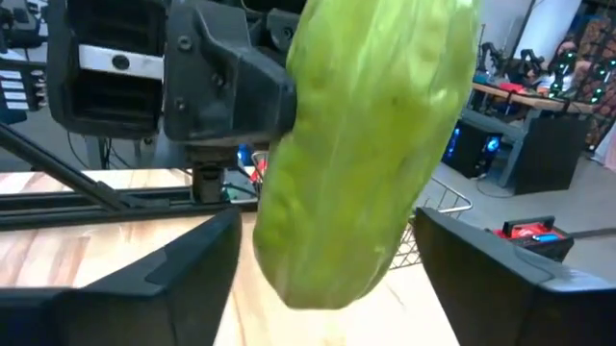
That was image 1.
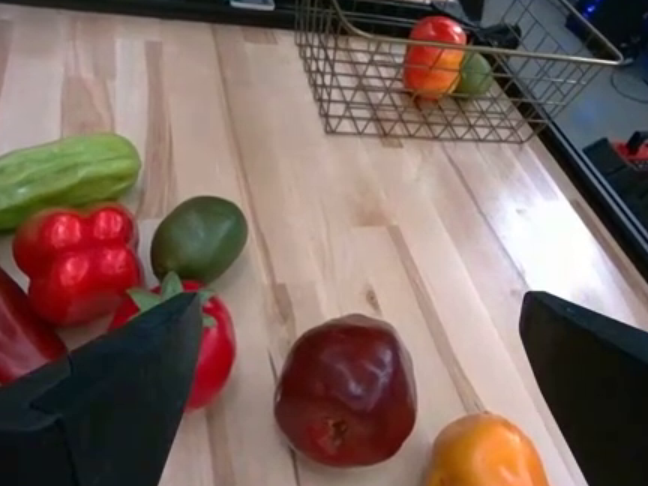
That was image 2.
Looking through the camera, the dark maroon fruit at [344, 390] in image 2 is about 23 centimeters away.
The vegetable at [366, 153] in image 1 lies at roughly 8 centimeters from the camera.
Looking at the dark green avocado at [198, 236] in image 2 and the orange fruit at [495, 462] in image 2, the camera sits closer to the orange fruit.
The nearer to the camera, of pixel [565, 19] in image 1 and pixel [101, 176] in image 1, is pixel [101, 176] in image 1.
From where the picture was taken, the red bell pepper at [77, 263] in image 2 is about 24 centimeters away.
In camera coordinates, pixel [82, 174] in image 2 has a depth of 32 centimeters.
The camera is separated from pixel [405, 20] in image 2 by 61 centimeters.
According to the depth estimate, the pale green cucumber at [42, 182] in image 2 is 30 centimeters from the camera.
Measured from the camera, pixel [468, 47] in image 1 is 8 centimeters away.
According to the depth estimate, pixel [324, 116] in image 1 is 8 centimeters from the camera.
